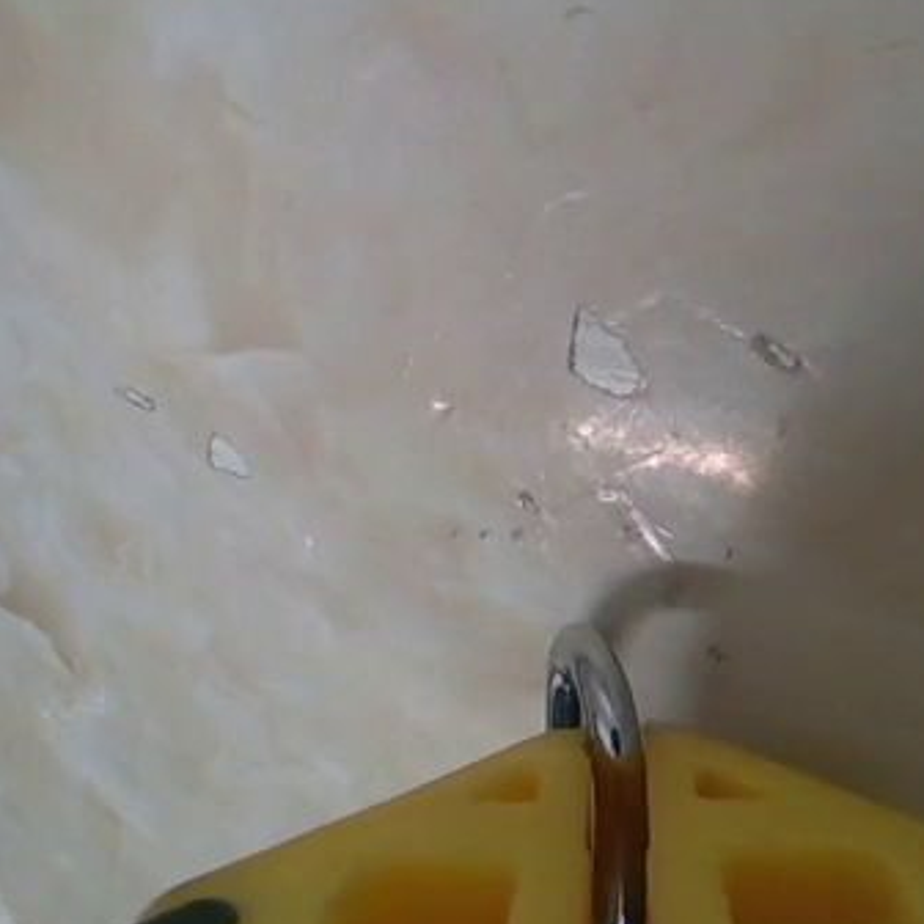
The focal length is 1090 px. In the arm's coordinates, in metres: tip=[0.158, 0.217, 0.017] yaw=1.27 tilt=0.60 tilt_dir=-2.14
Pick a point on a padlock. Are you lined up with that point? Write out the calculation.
Padlock: pixel (592, 702)
Going straight down, the gripper lands at: (669, 734)
Gap right in the image ≈ -0.002 m
Gap up in the image ≈ 0.008 m
Image right, in the arm's axes = (cos(yaw), sin(yaw)) = (cos(1.27), sin(1.27)) = (0.296, 0.955)
Image up, in the arm's axes = (-sin(yaw), cos(yaw)) = (-0.955, 0.296)
Move = gap right * image right + gap up * image up = -0.002 * (0.296, 0.955) + 0.008 * (-0.955, 0.296) = (-0.008, 0.000) m
Goal = tip + move = (0.158, 0.217) + (-0.008, 0.000) = (0.150, 0.217) m
Distance to move = sqrt((-0.008)^2 + 0.000^2) = 0.008 m
Lined up (within 0.02 m)? 0.008 < 0.02, so yes
